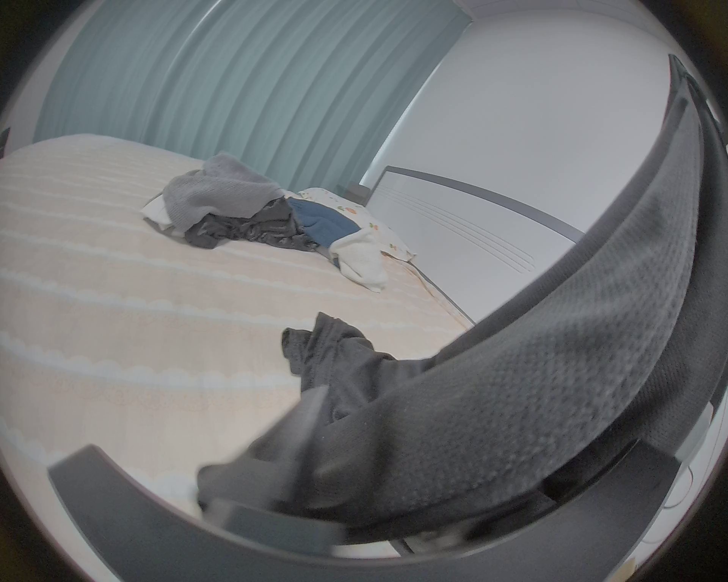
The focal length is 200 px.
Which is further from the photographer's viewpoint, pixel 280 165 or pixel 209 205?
pixel 280 165

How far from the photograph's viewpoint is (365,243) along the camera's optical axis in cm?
41.8

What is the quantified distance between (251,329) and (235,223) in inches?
8.51

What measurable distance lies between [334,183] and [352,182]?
14.7 cm

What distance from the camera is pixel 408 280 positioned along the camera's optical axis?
0.706 meters

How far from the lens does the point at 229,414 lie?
112 mm

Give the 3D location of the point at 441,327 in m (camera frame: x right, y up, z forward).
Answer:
(0.200, -0.094, 0.484)

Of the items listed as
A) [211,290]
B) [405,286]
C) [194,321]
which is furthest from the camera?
[405,286]

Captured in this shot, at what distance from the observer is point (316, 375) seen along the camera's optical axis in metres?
0.174

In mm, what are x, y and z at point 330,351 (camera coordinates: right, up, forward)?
(-35, -65, 205)

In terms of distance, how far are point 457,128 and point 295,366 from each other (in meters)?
1.262

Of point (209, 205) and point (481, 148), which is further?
point (481, 148)

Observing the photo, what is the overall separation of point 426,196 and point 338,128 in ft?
3.121

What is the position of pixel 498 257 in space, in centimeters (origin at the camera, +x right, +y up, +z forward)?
(44.3, 11.0, 56.6)

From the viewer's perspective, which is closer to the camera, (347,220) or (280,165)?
(347,220)

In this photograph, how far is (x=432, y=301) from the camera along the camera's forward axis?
0.640 metres

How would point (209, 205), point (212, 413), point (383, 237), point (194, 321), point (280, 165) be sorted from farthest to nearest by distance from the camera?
1. point (280, 165)
2. point (383, 237)
3. point (209, 205)
4. point (194, 321)
5. point (212, 413)

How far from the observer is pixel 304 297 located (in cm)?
29.0

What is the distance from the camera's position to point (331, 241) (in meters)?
0.439

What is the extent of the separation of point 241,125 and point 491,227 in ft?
5.096

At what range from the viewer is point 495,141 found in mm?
623

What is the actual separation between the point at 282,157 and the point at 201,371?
5.000 feet

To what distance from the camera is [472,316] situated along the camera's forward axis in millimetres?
603
